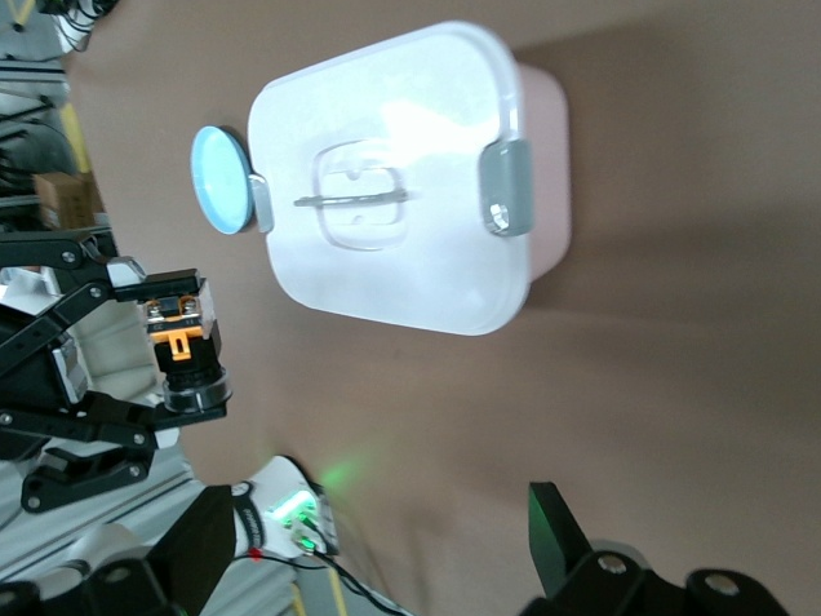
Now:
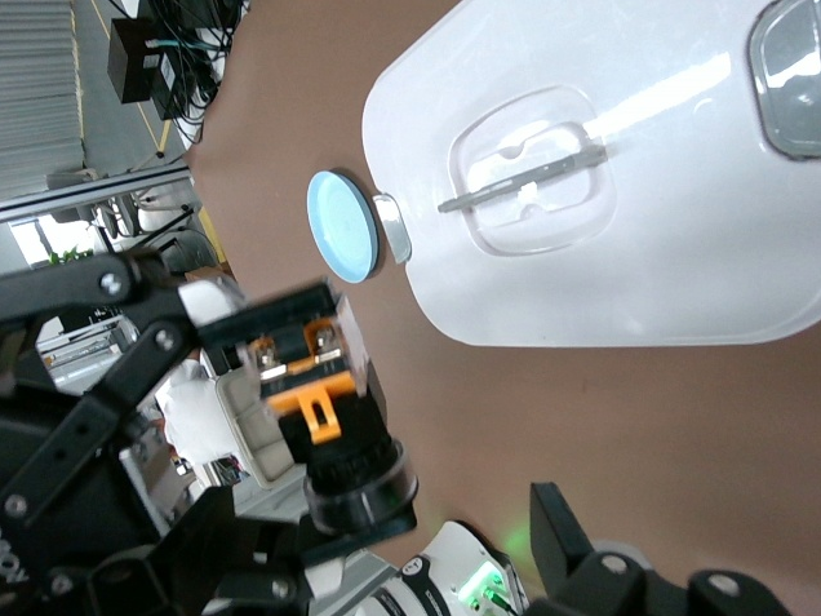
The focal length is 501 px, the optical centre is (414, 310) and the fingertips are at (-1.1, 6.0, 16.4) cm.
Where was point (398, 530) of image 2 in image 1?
[214, 414]
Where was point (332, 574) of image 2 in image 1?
[171, 435]
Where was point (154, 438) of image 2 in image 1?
[71, 345]
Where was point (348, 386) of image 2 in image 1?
[198, 333]
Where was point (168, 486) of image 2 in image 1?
[76, 373]
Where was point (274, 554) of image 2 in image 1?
[138, 421]
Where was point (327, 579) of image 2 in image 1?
[168, 438]
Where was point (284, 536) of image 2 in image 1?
[145, 413]
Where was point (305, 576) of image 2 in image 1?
[154, 435]
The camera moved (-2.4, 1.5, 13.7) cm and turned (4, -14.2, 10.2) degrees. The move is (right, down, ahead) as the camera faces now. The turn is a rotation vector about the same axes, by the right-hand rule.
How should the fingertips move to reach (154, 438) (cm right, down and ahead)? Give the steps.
Same point in image 1: (71, 345)
Lens distortion: small
Without the rotation = (71, 345) rotated by (-4, 14.2, -10.2) degrees = (239, 418)
Parallax in x = 239 - 154 = 85 px
Pixels from centre = 239 - 414 = -175 px
Depth = (focal length · move right - pixels from centre · move ahead) / parallax = (501 · (-2.4) - (-175) · 13.7) / 85 = (-1202.4 - (-2397.5)) / 85 = 1195.1 / 85 = 14.1 cm
Right of the camera = (x - centre x) · depth / focal length = (154 - 414) · 14.1 / 501 = -7.3 cm
Down from the camera = (y - centre y) · depth / focal length = (438 - 310) · 14.1 / 501 = 3.6 cm
From the fingertips = (right, down, depth) - fingertips = (-7.3, 3.6, 14.1) - (-1.1, 6.0, 16.4) = (-6.2, -2.4, -2.3) cm
If I closed now, would that point be between the fingertips? no
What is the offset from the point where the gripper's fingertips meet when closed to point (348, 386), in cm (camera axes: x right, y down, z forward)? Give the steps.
Same point in image 1: (198, 333)
Lens distortion: small
Without the rotation = (198, 333) rotated by (-4, 14.2, -10.2) degrees = (342, 390)
Parallax in x = 342 - 348 = -6 px, too small to triangulate
Estimated depth ≈ 13.2 cm
Right of the camera = (x - centre x) · depth / focal length = (348 - 414) · 13.2 / 501 = -1.7 cm
Down from the camera = (y - centre y) · depth / focal length = (386 - 310) · 13.2 / 501 = 2.0 cm
From the fingertips = (right, down, depth) - fingertips = (-1.7, 2.0, 13.2) - (-1.1, 6.0, 16.4) = (-0.6, -4.0, -3.2) cm
If I closed now, would that point be between the fingertips? no
